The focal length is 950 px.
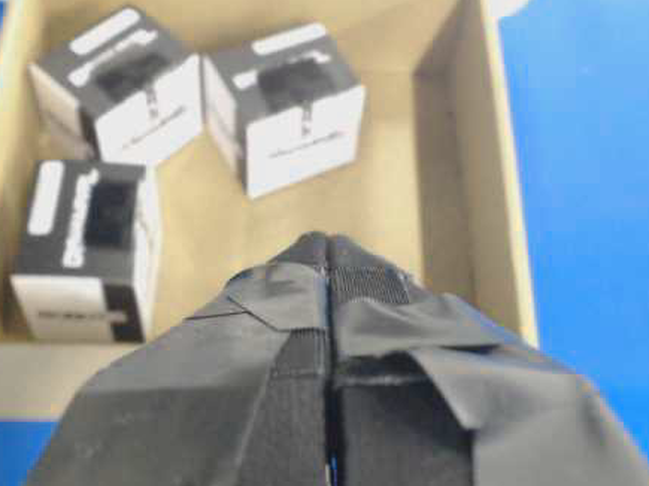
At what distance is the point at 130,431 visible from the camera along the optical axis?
90 mm

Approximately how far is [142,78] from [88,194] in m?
0.06

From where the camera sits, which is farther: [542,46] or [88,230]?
[542,46]

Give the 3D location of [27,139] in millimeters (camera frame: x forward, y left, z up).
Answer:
(406, 126, 44)

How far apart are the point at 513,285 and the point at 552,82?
16.8 cm

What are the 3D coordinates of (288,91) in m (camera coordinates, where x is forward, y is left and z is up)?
(0.396, 0.015, 0.063)

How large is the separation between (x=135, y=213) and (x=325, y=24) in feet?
0.47

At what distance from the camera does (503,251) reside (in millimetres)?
355

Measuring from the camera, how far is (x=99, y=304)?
35.3cm

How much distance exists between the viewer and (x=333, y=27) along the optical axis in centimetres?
44.3

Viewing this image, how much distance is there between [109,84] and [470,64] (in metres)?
0.16

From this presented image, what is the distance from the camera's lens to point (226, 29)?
0.45 metres

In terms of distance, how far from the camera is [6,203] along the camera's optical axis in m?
0.38

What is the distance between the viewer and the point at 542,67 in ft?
1.56

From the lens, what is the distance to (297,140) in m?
0.41

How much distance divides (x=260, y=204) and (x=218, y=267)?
37 millimetres

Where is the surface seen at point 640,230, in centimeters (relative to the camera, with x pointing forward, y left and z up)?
(42.4, -14.2, 0.6)

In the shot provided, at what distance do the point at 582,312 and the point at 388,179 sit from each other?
103mm

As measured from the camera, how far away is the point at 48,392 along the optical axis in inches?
13.49
